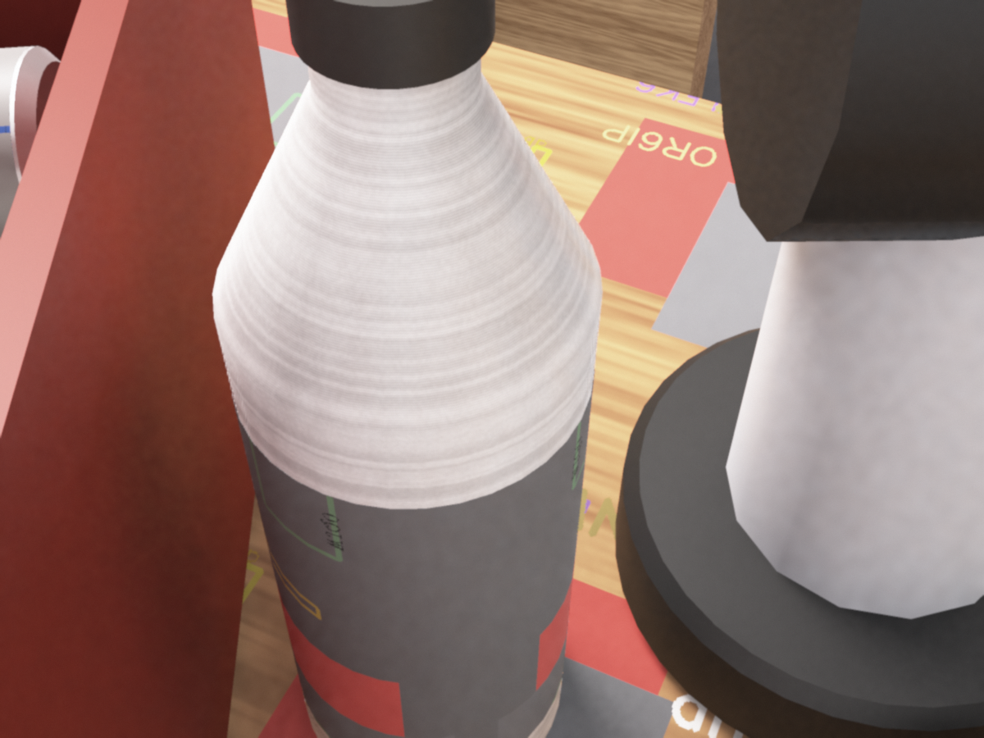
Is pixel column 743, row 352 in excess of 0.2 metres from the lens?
yes
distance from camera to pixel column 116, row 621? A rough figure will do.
0.22 metres from the camera.
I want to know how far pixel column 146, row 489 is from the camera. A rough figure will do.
0.24 metres, roughly.
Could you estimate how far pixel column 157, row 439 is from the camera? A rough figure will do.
It's about 0.25 metres away.
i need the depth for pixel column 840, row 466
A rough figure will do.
It's roughly 0.27 metres from the lens.
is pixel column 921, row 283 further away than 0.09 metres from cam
yes
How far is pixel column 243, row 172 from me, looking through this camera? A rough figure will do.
Looks like 0.36 metres.
